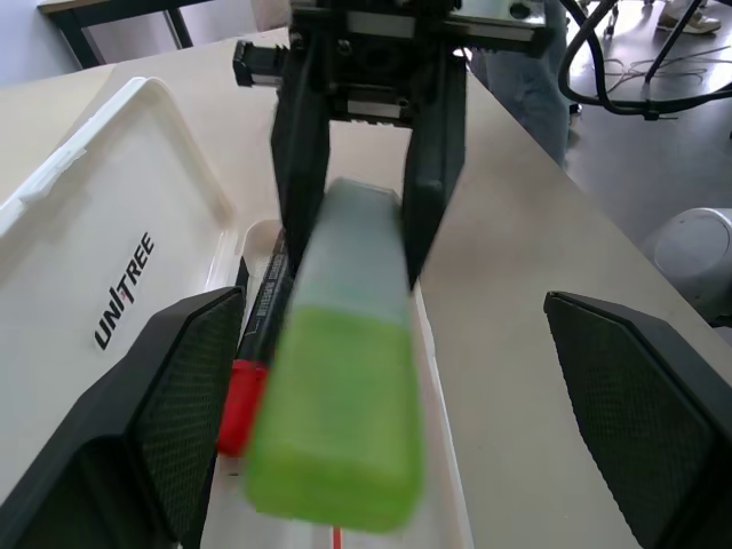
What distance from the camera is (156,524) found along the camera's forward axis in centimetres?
6.3

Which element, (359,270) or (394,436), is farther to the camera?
(359,270)

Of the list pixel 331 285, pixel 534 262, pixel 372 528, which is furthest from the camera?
pixel 534 262

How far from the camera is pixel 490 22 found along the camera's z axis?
131 millimetres

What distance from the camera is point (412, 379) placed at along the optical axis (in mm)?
89

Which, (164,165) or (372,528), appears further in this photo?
(164,165)

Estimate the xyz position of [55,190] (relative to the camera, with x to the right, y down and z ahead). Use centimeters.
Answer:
(-9.1, -2.6, 13.1)

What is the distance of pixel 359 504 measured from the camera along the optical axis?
0.073 meters

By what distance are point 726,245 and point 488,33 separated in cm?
30.1

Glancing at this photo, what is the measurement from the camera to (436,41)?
0.139 meters

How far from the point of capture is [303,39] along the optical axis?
0.139 meters

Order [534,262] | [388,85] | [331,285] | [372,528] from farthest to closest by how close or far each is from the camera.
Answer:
[534,262] > [388,85] > [331,285] > [372,528]

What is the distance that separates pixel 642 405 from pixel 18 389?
132 millimetres

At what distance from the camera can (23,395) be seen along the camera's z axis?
0.108 metres

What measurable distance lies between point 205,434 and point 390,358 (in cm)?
3.7

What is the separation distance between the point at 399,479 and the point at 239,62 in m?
0.154

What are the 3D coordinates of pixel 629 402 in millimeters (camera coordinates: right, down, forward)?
(42, 20, 70)

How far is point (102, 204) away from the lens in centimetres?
15.3

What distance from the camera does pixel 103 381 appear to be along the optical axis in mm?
63

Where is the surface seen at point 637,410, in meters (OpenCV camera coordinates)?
(0.042, 0.021, 0.068)

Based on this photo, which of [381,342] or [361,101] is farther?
[361,101]

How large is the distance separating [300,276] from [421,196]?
0.128 ft

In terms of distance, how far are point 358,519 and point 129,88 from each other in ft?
0.595
